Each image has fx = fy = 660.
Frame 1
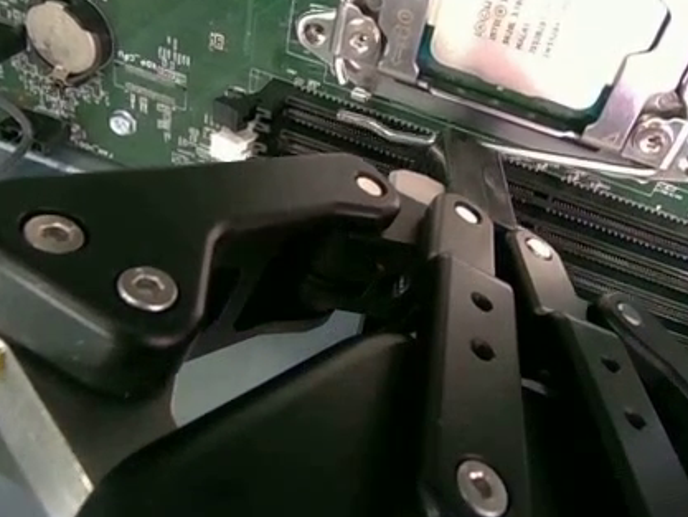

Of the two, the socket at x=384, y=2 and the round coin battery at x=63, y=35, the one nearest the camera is the socket.
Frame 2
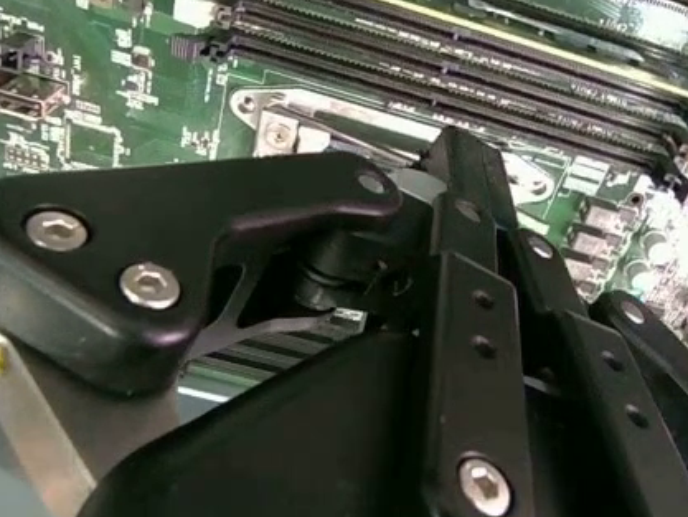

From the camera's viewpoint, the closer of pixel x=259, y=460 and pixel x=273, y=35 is pixel x=259, y=460.
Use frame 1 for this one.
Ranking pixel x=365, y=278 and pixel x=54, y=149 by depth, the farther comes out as pixel x=54, y=149.
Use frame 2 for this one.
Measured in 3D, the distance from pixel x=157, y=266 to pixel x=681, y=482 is 68 mm.
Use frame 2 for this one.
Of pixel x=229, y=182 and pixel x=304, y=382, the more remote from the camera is pixel x=229, y=182.
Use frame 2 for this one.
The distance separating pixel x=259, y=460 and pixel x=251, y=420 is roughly 5 mm.
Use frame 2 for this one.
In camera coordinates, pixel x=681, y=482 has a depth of 76 mm.
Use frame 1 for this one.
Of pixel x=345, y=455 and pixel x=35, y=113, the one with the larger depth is pixel x=35, y=113.
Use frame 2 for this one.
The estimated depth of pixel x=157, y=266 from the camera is 80 mm.
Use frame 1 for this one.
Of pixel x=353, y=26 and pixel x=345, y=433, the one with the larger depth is pixel x=353, y=26.
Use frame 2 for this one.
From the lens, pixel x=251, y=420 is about 72 mm away.
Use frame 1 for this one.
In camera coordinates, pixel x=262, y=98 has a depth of 162 mm.
